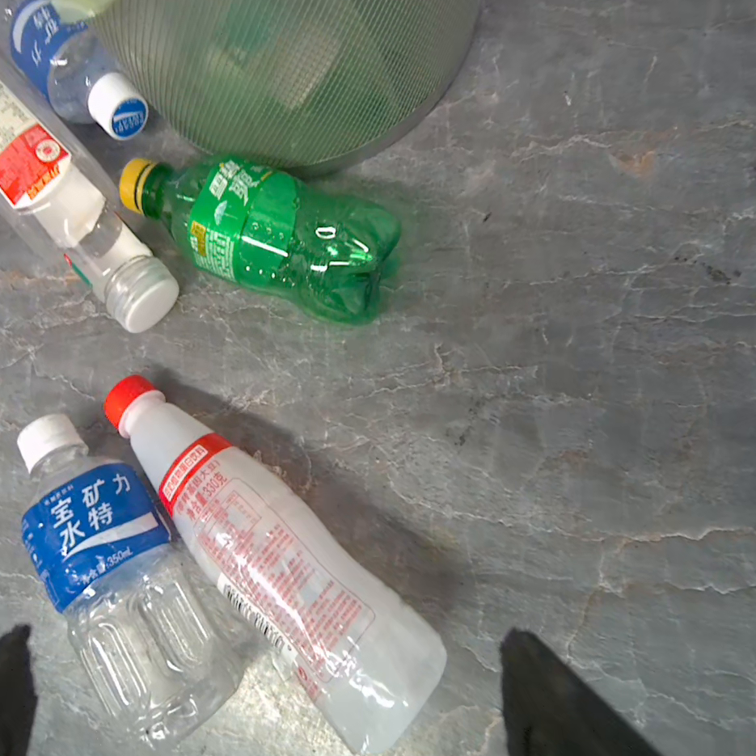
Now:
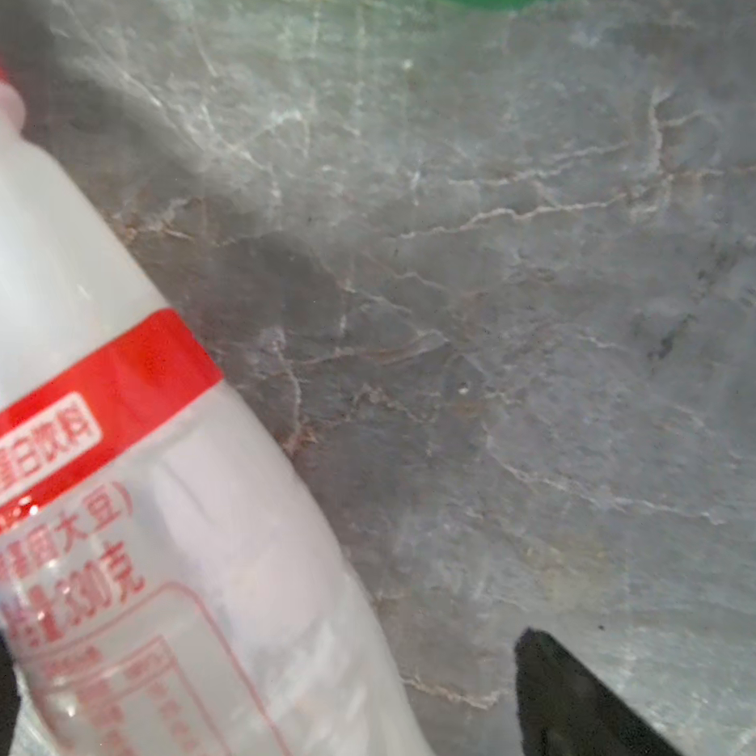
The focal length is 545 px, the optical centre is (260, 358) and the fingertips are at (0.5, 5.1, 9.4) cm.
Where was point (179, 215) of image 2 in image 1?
[265, 396]
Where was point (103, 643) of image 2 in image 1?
[217, 535]
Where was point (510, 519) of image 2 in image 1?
[406, 522]
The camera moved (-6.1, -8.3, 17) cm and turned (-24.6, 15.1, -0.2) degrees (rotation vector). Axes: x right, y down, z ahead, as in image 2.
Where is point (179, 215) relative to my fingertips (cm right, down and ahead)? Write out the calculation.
Match in image 1: (265, 396)
Lens distortion: small
Without the rotation = (265, 396) rotated by (24.6, -15.1, 0.2) degrees = (112, 148)
Shift in x = 112 - 179 = -67 px
Pixels from centre = 112 - 260 = -148 px
Depth = (focal length * move right - pixels from centre * move ahead) / shift = (545 * (-6.1) - (-148) * 17) / (-67) = (-3324.5 - (-2516)) / (-67) = -808.5 / (-67) = 12.1 cm
Right of the camera ~ -1.8 cm
Down from the camera ~ -2.9 cm
Offset = (right, down, depth) - fingertips = (-1.8, -2.9, 12.1) - (0.5, 5.1, 9.4) = (-2.3, -8.0, 2.7) cm
Would the fingertips close on that exact spot? no
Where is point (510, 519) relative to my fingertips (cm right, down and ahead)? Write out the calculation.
Match in image 1: (406, 522)
Lens distortion: small
Without the rotation = (406, 522) rotated by (24.6, -15.1, 0.2) degrees = (255, 280)
Shift in x = 255 - 510 = -255 px
Pixels from centre = 255 - 260 = -5 px
Depth = (focal length * move right - pixels from centre * move ahead) / shift = (545 * (-6.1) - (-5) * 17) / (-255) = (-3324.5 - (-85)) / (-255) = -3239.5 / (-255) = 12.7 cm
Right of the camera ~ 5.8 cm
Down from the camera ~ 3.5 cm
Offset = (right, down, depth) - fingertips = (5.8, 3.5, 12.7) - (0.5, 5.1, 9.4) = (5.3, -1.6, 3.3) cm
Would the fingertips close on that exact spot? no
